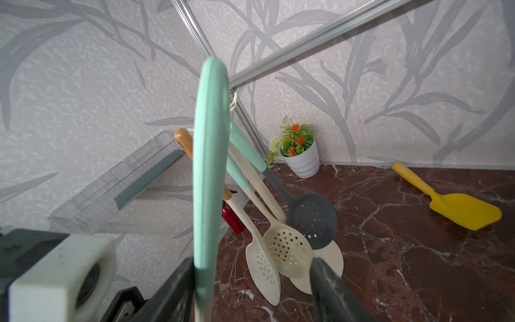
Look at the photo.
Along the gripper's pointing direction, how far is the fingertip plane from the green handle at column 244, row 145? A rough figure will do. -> 178 millimetres.
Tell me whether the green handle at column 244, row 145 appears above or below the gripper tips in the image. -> Above.
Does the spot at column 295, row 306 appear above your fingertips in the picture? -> No.
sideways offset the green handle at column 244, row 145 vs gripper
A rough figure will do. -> Left: 13 millimetres.
